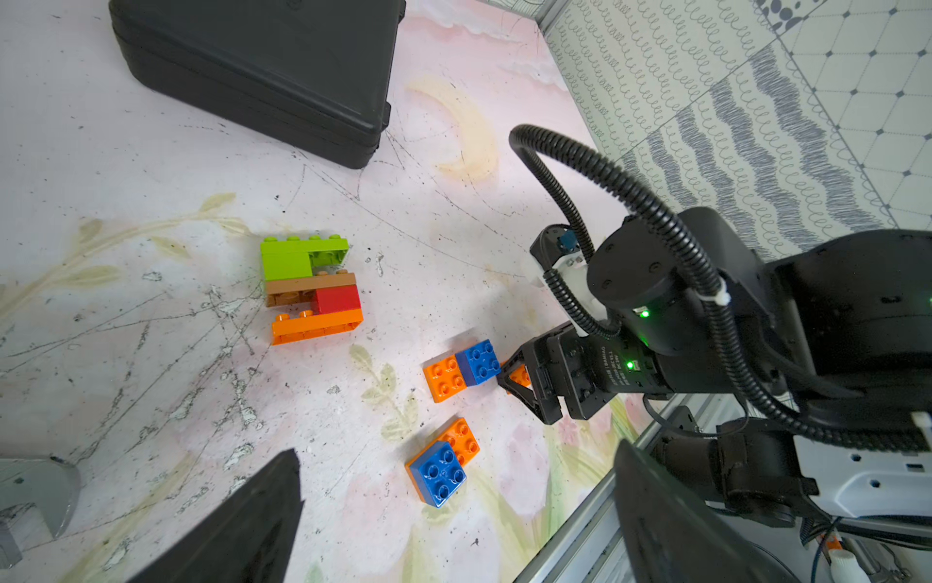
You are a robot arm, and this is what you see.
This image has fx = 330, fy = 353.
From where the picture was taken, the black plastic case at pixel (286, 65) is about 25.9 cm away.
From where the picture was taken, the long orange lego brick at pixel (457, 436) is about 29.2 cm away.
The side offset from the fingertips to the long orange lego brick at pixel (457, 436) works out to 0.1 cm to the left.
